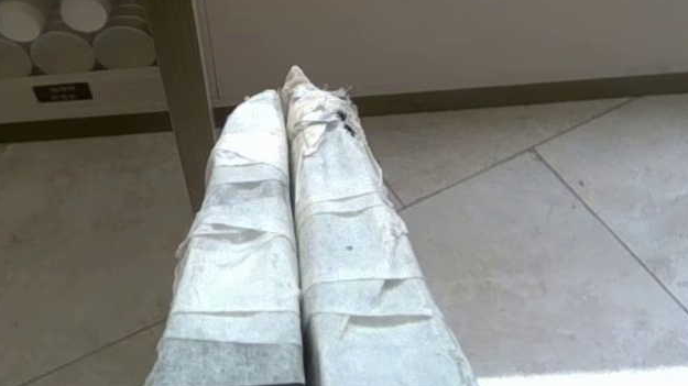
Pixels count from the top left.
Query: From the camera's viewpoint, is the spot at (495, 111) closer in than the spot at (124, 77)? Answer in JSON.
Result: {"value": false}
Query: How far into the scene is the spot at (429, 101), counting from the camera (cm)? Roughly is fine. Answer in JSON.
Result: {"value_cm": 93}
Query: What's the camera's distance to the spot at (684, 289) (cm)? Roughly is fine. Answer in JSON.
Result: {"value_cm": 83}
Query: What's the distance from my viewpoint to the spot at (567, 13) (cm)? Roughly is fine. Answer in JSON.
Result: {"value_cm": 83}
Query: The spot at (495, 111) to the spot at (429, 101), how far (cm)? Roughly is fine. Answer in JSON.
Result: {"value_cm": 9}
Query: camera to the spot at (105, 253) distance pls
I need it in cm. Roughly is fine. Answer in JSON.
Result: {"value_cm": 81}
Query: What's the straight distance from the spot at (105, 253) over to the spot at (567, 13) (cm)? Roughly is fine. Answer in JSON.
Result: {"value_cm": 60}
